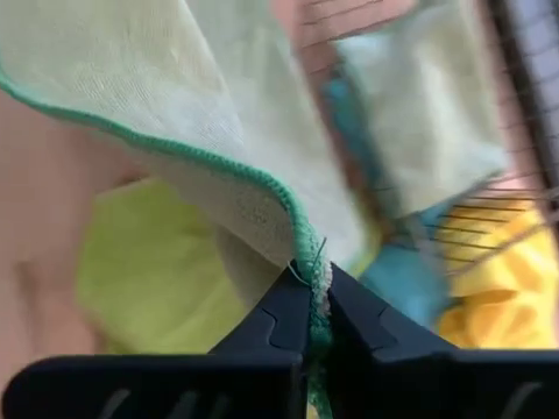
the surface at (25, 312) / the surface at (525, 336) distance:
49.0 centimetres
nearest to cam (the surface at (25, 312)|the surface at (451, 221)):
The surface at (25, 312)
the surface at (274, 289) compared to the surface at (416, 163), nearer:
The surface at (274, 289)
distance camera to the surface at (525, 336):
39.3 centimetres
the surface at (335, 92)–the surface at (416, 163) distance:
11.7 centimetres
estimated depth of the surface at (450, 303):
39.1 centimetres
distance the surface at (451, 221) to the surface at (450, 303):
8.8 centimetres
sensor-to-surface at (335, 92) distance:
40.9 centimetres
